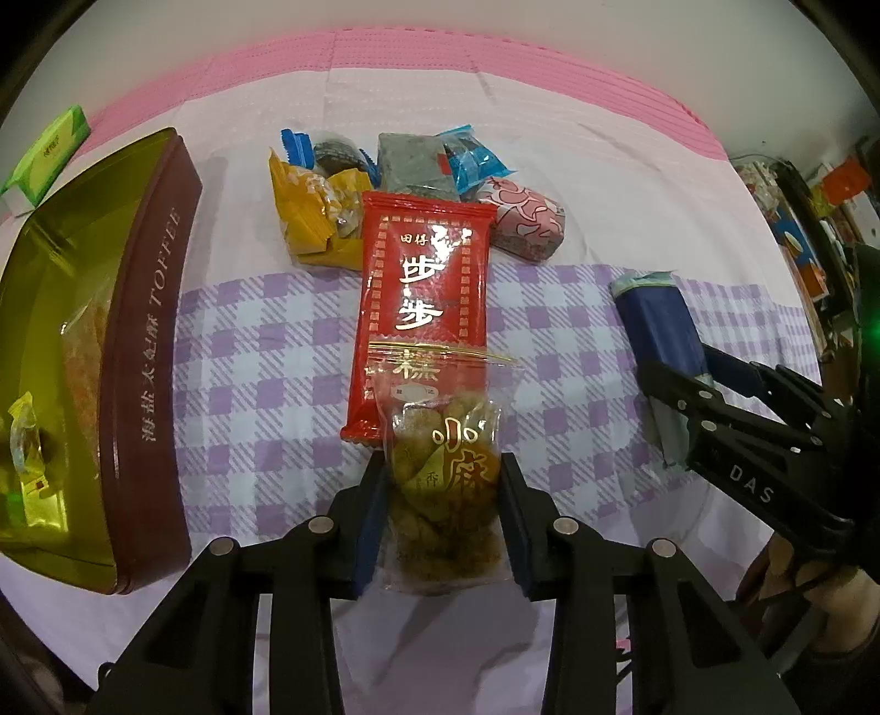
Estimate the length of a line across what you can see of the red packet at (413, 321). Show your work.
True span: about 5.0 cm
Endpoints: (358, 316), (485, 328)
Span in pixels = sqrt((485 - 358)^2 + (328 - 316)^2) = 128 px
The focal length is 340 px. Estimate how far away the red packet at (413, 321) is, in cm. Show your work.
Depth = focal length * true span / span in pixels = 340 * 5.0 / 128 = 13.3 cm
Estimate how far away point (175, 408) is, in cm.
11.8
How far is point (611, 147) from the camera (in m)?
0.232
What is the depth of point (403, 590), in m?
0.102
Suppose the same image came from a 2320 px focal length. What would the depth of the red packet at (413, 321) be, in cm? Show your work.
Depth = focal length * true span / span in pixels = 2320 * 5.0 / 128 = 90.6 cm
